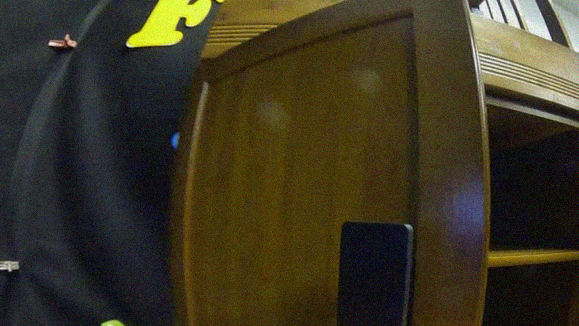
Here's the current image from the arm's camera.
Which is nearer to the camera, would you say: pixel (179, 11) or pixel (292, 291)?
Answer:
pixel (292, 291)
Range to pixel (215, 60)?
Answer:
30.4 cm
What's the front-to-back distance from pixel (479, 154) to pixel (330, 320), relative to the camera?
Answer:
3.5 cm
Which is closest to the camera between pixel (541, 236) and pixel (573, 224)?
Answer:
pixel (573, 224)
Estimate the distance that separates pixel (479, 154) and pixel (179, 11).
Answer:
99.9 cm
